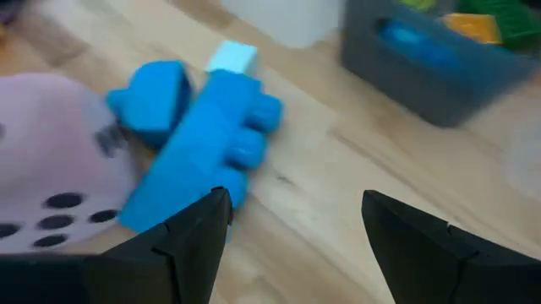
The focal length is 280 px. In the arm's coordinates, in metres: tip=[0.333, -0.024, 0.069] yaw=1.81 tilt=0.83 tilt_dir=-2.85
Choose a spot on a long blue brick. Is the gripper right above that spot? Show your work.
Long blue brick: pixel (203, 160)
Spot straight below the gripper: (293, 238)
Error right in the picture ≈ -0.057 m
Error up in the picture ≈ 0.043 m
Picture right, in the arm's axes = (cos(yaw), sin(yaw)) = (cos(1.81), sin(1.81)) = (-0.237, 0.972)
Picture up, in the arm's axes = (-sin(yaw), cos(yaw)) = (-0.972, -0.237)
Move = error right × picture right + error up × picture up = -0.057 × (-0.237, 0.972) + 0.043 × (-0.972, -0.237) = (-0.028, -0.066) m
New position = tip + move = (0.333, -0.024) + (-0.028, -0.066) = (0.305, -0.090) m
Distance to move = √((-0.028)² + (-0.066)²) = 0.072 m
Lined up (within 0.02 m)? 0.072 ≥ 0.02, so no
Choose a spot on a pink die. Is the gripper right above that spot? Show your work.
Pink die: pixel (51, 169)
Spot straight below the gripper: (293, 238)
Error right in the picture ≈ -0.116 m
Error up in the picture ≈ 0.019 m
Picture right, in the arm's axes = (cos(yaw), sin(yaw)) = (cos(1.81), sin(1.81)) = (-0.237, 0.972)
Picture up, in the arm's axes = (-sin(yaw), cos(yaw)) = (-0.972, -0.237)
Move = error right × picture right + error up × picture up = -0.116 × (-0.237, 0.972) + 0.019 × (-0.972, -0.237) = (0.009, -0.117) m
New position = tip + move = (0.333, -0.024) + (0.009, -0.117) = (0.342, -0.141) m
Distance to move = √(0.009² + (-0.117)²) = 0.117 m
Lined up (within 0.02 m)? 0.117 ≥ 0.02, so no
